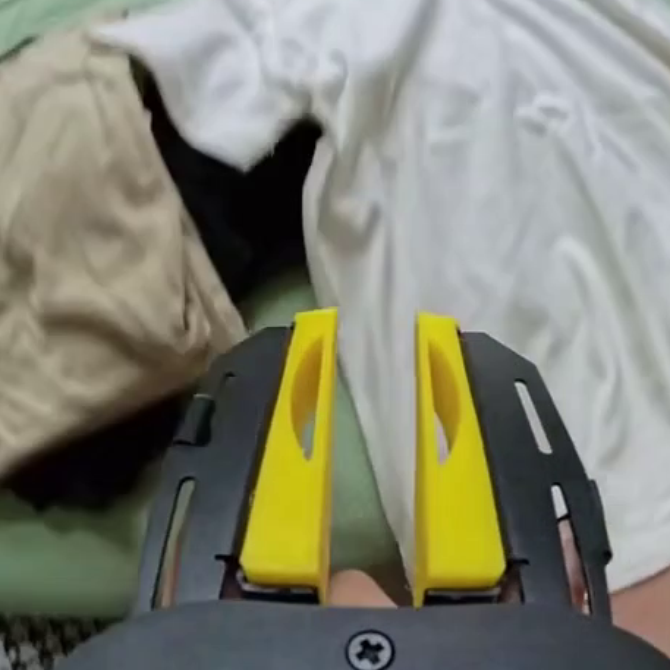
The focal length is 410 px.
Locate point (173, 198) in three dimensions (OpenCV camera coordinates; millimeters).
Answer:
(-104, -86, 247)

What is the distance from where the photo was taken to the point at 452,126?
336 mm

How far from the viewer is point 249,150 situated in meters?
0.296

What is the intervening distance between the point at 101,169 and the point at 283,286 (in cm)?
15.8

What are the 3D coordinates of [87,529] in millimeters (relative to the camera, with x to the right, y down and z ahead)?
(-216, 163, 298)

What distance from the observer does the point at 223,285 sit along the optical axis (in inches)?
11.64

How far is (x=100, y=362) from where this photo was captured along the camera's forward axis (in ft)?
0.798

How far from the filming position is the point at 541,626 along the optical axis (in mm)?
45

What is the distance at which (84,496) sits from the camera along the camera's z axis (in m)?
0.272

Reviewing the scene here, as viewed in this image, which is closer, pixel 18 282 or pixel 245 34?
pixel 18 282

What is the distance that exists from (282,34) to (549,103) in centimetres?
27.0

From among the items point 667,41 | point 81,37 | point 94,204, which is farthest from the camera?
point 667,41

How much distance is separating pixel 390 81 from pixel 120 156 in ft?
0.805

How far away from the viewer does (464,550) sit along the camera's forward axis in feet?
0.209

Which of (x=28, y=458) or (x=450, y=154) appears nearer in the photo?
(x=28, y=458)

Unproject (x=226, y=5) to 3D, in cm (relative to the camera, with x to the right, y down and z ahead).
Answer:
(-13.1, -36.6, 37.1)

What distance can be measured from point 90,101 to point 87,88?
21mm

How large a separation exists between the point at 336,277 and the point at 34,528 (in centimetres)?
34.9

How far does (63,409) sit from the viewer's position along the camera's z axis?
245mm

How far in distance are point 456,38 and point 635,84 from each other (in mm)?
213

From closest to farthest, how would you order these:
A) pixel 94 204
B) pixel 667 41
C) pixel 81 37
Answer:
pixel 94 204 < pixel 81 37 < pixel 667 41

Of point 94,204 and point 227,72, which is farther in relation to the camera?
point 227,72

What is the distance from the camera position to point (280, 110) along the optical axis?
12.27 inches
